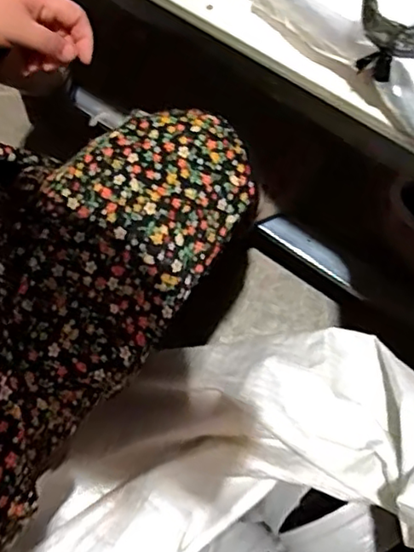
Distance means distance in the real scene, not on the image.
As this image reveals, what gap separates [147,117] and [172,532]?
15.36 inches

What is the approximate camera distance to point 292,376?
57.0 cm

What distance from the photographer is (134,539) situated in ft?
1.98

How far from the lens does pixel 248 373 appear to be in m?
0.57

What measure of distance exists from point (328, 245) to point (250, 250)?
17.6 centimetres

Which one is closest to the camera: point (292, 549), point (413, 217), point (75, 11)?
point (75, 11)

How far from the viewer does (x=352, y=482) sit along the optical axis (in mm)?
553

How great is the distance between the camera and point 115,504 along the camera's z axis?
53.8cm

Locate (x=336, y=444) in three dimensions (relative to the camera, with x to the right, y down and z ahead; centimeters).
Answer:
(10.7, 13.6, 54.5)

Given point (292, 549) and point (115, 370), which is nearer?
point (115, 370)

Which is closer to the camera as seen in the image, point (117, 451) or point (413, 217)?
point (117, 451)

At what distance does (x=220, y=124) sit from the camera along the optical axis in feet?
1.72

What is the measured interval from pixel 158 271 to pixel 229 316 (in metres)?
0.58

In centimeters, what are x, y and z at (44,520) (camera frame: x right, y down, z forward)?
(-14.6, 21.2, 57.9)

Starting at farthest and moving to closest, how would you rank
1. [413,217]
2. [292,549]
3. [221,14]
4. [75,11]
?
1. [413,217]
2. [292,549]
3. [221,14]
4. [75,11]

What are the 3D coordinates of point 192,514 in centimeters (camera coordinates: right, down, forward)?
(-1.6, 22.6, 63.8)

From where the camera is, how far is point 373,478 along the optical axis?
554mm

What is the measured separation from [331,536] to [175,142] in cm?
41.4

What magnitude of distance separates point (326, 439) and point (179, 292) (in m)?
0.18

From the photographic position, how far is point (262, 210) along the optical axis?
2.991 feet

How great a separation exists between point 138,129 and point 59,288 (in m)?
0.16

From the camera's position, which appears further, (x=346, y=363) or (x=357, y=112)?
(x=346, y=363)

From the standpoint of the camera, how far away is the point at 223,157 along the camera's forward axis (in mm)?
512
